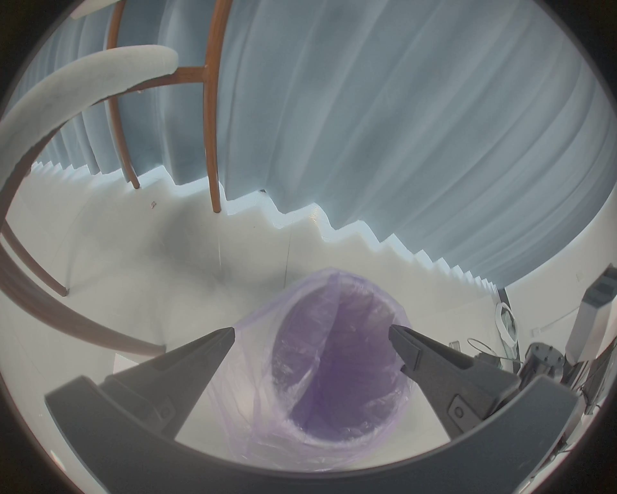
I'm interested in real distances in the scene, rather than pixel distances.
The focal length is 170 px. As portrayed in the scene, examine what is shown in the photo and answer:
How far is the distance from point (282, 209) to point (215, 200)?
209mm

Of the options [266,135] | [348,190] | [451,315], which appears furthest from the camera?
[451,315]

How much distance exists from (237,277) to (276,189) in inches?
11.44

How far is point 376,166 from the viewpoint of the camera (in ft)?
1.417

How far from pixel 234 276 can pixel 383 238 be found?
1.875 feet

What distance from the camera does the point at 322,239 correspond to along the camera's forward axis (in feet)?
1.947

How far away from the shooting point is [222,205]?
20.09 inches

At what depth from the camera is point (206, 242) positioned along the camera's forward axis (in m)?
0.431

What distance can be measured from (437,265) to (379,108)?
882 mm

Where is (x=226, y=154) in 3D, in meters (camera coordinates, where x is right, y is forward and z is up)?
(-0.210, 0.367, 0.238)

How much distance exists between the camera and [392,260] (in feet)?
2.286

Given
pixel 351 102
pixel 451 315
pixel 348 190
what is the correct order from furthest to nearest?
pixel 451 315
pixel 348 190
pixel 351 102

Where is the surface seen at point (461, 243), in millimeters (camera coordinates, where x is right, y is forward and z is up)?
(726, 620, 21)

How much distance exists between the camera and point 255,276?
437 mm

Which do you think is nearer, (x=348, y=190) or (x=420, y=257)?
(x=348, y=190)

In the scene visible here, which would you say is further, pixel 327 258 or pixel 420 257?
pixel 420 257

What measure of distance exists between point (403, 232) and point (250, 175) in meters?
0.640

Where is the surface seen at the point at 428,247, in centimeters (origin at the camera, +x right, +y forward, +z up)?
(56.8, 68.9, 0.3)

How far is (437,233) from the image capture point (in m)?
0.614

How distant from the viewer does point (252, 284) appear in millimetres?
423

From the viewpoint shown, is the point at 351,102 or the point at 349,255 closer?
the point at 351,102

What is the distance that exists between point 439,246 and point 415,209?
0.966 feet

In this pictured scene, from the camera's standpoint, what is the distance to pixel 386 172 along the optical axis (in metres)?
0.436
